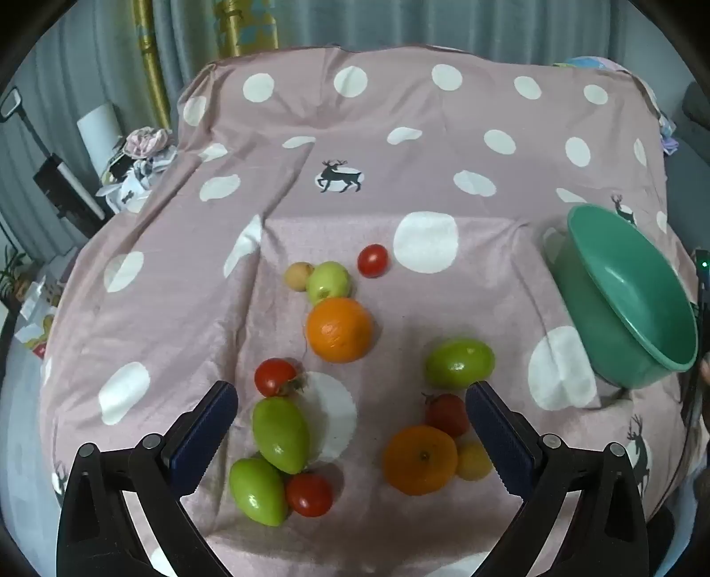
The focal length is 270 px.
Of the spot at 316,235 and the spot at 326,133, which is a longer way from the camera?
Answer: the spot at 326,133
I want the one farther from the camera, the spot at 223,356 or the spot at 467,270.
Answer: the spot at 467,270
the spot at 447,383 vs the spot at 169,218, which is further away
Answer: the spot at 169,218
